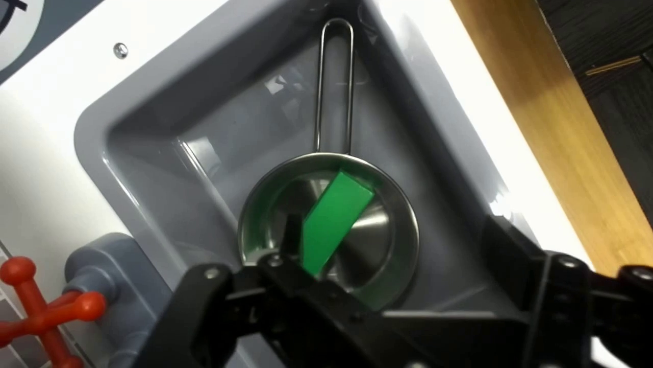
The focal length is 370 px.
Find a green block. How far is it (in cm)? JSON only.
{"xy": [345, 198], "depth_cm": 24.0}
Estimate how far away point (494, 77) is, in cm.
66.0
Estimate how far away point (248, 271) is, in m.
0.121
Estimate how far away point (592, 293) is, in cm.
9.8
